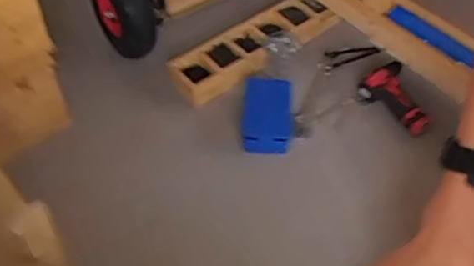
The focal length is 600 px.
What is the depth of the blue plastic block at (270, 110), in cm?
142.2
